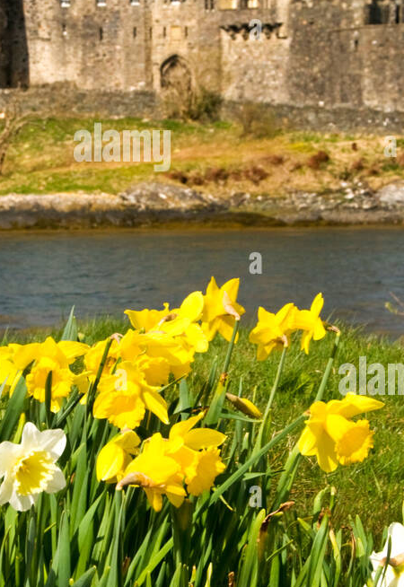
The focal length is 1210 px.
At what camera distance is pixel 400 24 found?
5521cm

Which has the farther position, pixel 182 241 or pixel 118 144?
pixel 118 144

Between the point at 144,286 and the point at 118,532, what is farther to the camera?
the point at 144,286

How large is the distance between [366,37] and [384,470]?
50.3m

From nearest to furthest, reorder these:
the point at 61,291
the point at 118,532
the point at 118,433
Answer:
the point at 118,532 → the point at 118,433 → the point at 61,291

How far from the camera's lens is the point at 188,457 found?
3181 mm

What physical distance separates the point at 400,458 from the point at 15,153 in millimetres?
47418

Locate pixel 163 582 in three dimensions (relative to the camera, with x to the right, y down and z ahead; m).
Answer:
(-0.11, 0.85, 3.65)

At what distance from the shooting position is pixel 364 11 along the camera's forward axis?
55641mm

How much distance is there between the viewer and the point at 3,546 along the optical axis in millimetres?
3353

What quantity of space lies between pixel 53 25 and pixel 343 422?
5937 centimetres

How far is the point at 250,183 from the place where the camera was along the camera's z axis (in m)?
48.9

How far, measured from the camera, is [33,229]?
4425 cm

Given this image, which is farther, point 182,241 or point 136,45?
point 136,45

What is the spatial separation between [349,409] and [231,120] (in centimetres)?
5279

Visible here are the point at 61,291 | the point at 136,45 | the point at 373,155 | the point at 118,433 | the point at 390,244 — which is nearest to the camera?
the point at 118,433

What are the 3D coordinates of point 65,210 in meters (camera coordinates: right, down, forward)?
(-5.15, -3.14, 45.75)

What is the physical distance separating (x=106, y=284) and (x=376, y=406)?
81.0ft

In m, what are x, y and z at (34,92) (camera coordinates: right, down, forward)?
(-8.00, -9.59, 57.30)

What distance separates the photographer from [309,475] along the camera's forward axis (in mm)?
6939

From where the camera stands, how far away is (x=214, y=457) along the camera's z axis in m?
3.26

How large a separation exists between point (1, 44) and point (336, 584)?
59.2 metres

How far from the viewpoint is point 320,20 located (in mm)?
55916
